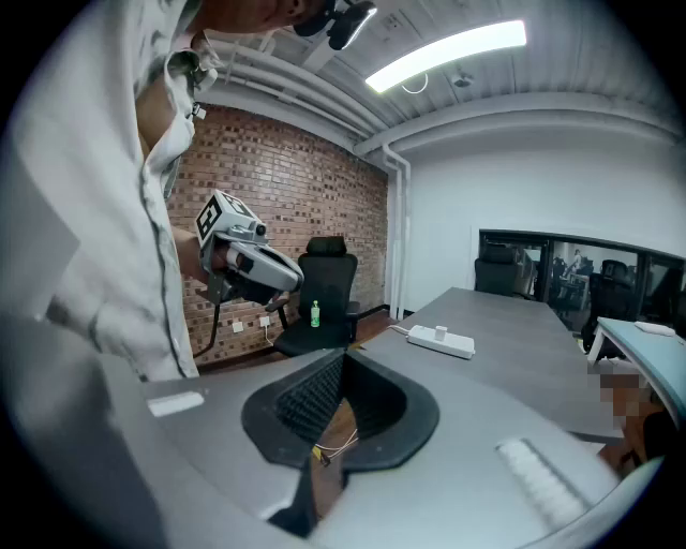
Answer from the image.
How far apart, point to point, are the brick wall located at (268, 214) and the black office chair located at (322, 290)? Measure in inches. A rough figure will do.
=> It's about 31 inches.
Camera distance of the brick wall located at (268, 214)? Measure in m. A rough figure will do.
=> The camera is 1.28 meters from the brick wall located at (268, 214).
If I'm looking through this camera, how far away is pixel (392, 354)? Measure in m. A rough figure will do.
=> About 0.44 meters from the camera.
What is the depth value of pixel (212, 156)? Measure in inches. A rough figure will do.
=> Depth: 35 inches.
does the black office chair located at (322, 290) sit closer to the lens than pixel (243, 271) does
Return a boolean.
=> False
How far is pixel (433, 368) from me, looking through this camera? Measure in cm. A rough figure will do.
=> The camera is 37 centimeters from pixel (433, 368).
